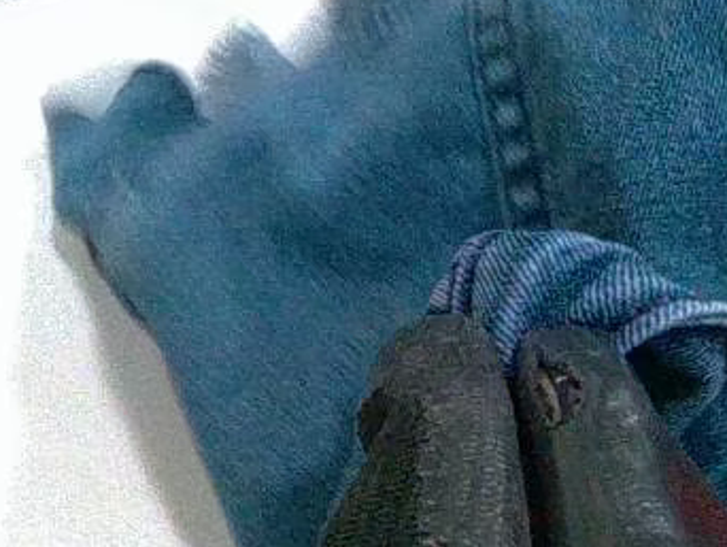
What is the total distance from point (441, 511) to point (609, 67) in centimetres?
8.3

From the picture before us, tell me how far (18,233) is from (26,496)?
132mm

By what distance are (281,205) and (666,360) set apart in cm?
9.6

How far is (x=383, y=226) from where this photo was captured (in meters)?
0.157

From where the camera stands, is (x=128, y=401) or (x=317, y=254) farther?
(x=128, y=401)

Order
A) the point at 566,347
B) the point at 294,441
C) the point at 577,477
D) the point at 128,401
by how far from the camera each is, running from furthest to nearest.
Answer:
the point at 128,401, the point at 294,441, the point at 566,347, the point at 577,477

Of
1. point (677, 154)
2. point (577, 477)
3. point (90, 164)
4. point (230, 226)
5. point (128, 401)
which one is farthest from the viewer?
point (90, 164)

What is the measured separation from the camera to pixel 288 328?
171 mm

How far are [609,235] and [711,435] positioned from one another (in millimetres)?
30

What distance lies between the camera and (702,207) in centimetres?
11.7

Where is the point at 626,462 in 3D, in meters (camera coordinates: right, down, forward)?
(0.020, 0.015, 0.066)

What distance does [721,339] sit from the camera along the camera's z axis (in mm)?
104

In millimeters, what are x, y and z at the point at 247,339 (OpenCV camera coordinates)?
(-24, 14, 181)

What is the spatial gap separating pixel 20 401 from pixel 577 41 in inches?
7.19

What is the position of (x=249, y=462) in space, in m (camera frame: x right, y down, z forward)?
(-0.022, 0.038, 0.175)

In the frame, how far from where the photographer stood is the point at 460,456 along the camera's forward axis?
0.214 ft

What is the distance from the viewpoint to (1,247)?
0.310 meters

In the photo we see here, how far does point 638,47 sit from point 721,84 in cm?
1.3

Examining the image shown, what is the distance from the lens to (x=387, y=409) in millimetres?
74

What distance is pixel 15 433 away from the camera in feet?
0.760

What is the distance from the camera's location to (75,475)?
21.6 cm

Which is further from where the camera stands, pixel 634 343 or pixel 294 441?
pixel 294 441

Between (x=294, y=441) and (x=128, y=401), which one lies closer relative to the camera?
(x=294, y=441)
